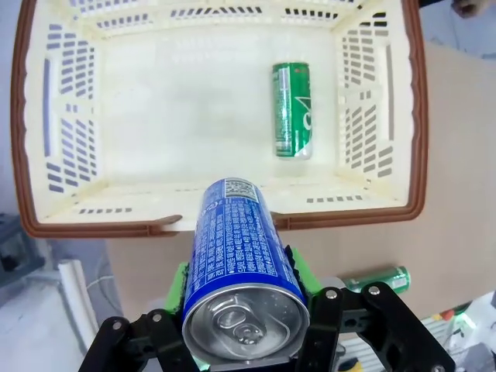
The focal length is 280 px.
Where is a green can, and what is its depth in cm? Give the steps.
Pixel: (292, 111)
Endpoints: (274, 111), (311, 110)
Size in pixels = √((311 - 274)² + (111 - 110)²) = 37 px
Physical size ≈ 5.0 cm
Depth = focal length × physical size / size in pixels = 280 × 5.0 / 37 = 37.8 cm
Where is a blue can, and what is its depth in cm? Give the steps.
Pixel: (236, 241)
Endpoints: (187, 279), (291, 266)
Size in pixels = √((291 - 187)² + (279 - 266)²) = 105 px
Physical size ≈ 4.4 cm
Depth = focal length × physical size / size in pixels = 280 × 4.4 / 105 = 11.7 cm
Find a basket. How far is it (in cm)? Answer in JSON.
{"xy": [415, 116], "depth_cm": 21.9}
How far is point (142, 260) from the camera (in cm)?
43.4
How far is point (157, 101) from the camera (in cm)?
37.4
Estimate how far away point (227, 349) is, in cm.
10.3
